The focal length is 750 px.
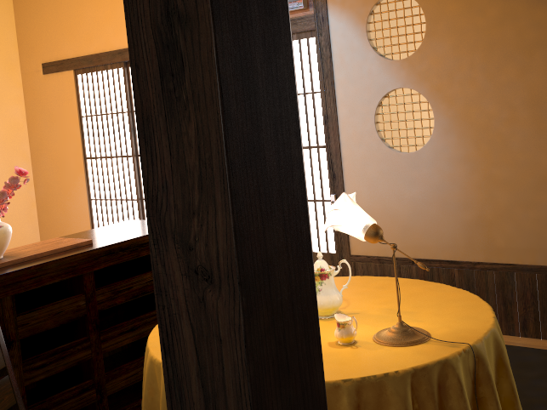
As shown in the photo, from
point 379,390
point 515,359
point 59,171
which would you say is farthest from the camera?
point 59,171

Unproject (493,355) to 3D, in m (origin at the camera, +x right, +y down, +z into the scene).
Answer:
(0.75, 0.51, 2.66)

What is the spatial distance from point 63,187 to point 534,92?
445cm

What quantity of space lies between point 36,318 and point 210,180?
8.89 ft

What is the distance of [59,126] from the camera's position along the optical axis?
694cm

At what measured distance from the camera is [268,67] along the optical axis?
663 mm

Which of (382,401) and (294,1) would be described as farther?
(294,1)

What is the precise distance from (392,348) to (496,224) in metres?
2.27

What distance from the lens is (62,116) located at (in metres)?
6.89

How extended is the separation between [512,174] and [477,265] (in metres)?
0.61

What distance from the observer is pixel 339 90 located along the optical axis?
16.6ft

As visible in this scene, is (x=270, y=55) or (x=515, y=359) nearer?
(x=270, y=55)

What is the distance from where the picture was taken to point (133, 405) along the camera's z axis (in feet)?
11.7

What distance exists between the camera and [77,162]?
270 inches

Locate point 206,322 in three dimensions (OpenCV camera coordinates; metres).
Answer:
(-0.06, 0.10, 0.66)

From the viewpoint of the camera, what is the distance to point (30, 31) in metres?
6.99

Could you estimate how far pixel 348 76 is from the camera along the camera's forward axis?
500 centimetres

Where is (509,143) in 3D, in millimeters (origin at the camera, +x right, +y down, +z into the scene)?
(1385, -363, 4435)

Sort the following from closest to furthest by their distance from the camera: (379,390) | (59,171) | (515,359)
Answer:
(379,390), (515,359), (59,171)

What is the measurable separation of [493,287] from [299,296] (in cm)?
418

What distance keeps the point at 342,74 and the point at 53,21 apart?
3.13m

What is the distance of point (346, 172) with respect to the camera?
5143mm

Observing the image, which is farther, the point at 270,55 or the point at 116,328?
the point at 116,328
